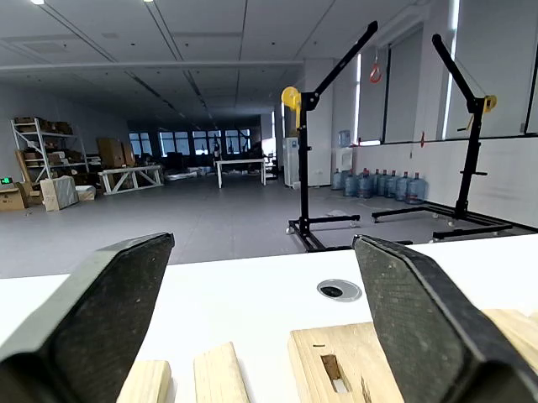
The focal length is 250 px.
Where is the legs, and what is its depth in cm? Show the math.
Position in the image: (224, 373)
Opposite edges: (195, 385), (240, 372)
Apparent size = sqrt((240 - 195)^2 + (385 - 372)^2) = 47 px
Physical size ≈ 3.5 cm
Distance = focal length * physical size / apparent size = 250 * 3.5 / 47 = 18.6 cm
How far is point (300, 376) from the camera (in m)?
0.20
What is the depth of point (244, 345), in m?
0.26
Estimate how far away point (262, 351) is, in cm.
25.3
